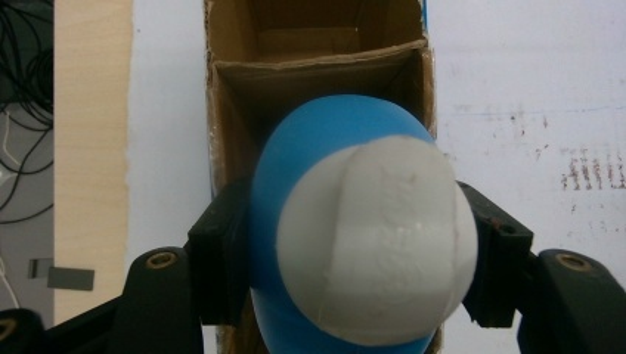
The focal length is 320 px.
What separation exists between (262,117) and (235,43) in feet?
0.19

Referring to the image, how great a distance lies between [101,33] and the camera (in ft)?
1.08

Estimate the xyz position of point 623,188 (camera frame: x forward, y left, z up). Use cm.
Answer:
(30.5, -29.7, -1.0)

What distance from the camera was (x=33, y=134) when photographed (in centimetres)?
100.7

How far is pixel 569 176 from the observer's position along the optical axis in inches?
12.02

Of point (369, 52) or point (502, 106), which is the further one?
point (502, 106)

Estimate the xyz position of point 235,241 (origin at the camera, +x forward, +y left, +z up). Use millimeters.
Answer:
(75, 18, -15)

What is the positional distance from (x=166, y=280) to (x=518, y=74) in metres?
0.36

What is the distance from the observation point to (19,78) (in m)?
0.97

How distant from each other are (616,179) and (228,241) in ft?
1.27

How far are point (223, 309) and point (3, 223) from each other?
134.6cm

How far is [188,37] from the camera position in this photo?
0.32 meters

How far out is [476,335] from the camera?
11.81 inches

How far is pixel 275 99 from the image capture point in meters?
0.20

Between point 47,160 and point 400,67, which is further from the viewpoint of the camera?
point 47,160

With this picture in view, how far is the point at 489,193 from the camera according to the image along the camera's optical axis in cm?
30.4

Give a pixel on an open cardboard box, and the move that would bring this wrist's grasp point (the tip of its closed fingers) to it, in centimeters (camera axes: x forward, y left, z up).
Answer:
(318,67), offset (3.6, 0.7, 5.9)
